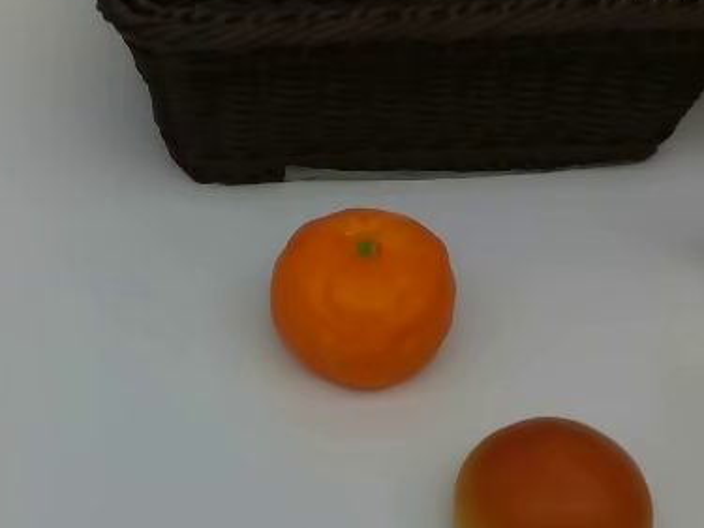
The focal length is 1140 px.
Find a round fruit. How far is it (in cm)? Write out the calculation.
Pixel: (361, 280)
Endpoints: (271, 298), (453, 298)
Size in pixels = 453 − 271 = 182 px
Real size ≈ 6.7 cm
Distance from the camera = focal length × real size ÷ size in pixels = 1140 × 6.7 ÷ 182 = 42.0 cm
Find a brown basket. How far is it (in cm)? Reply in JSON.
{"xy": [320, 55], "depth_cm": 44.0}
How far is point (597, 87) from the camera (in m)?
0.463
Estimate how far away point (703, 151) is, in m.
0.522
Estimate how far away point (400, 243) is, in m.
0.425
